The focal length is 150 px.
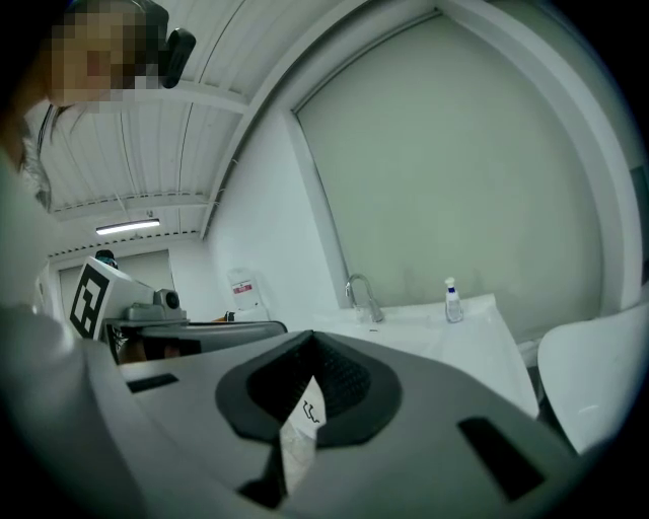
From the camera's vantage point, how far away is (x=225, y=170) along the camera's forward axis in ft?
5.193

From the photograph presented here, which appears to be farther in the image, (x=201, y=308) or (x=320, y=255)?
(x=201, y=308)

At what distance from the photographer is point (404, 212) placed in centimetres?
70.2

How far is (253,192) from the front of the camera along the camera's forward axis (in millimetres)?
1362

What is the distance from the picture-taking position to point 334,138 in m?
0.878

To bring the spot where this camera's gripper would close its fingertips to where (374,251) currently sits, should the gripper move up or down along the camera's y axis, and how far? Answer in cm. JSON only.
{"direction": "up", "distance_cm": 9.4}

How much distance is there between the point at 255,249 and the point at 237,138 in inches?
46.34

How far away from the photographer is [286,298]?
48.82 inches

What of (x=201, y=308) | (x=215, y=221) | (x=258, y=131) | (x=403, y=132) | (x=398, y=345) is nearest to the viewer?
(x=398, y=345)

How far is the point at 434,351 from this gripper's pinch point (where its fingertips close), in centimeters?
49.1

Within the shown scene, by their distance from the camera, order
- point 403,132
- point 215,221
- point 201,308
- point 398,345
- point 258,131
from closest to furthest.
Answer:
point 398,345, point 403,132, point 258,131, point 215,221, point 201,308

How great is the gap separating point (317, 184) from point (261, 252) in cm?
82.4

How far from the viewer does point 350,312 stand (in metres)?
0.837

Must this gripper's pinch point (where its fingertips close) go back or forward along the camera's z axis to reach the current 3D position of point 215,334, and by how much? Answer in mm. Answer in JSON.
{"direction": "back", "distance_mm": 25}

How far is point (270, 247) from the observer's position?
128.0 centimetres

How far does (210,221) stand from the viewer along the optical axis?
2.691m

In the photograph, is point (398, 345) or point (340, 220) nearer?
point (398, 345)

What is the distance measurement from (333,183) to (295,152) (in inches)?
14.09

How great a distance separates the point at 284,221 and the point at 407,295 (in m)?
0.944

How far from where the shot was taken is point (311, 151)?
1.017 m

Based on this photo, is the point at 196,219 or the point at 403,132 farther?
the point at 196,219

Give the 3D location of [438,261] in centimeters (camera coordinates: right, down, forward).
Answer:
(56.0, 0.9, 62.8)

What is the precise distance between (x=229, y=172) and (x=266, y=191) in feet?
3.570

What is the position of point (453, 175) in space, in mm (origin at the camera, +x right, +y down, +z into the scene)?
(603, -380, 516)

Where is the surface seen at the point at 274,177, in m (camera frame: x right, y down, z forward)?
(-0.376, -0.650, 1.111)

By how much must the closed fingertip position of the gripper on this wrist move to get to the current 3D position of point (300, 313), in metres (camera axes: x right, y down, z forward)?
(-0.153, 0.371, 1.036)

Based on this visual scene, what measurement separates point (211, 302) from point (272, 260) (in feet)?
9.533
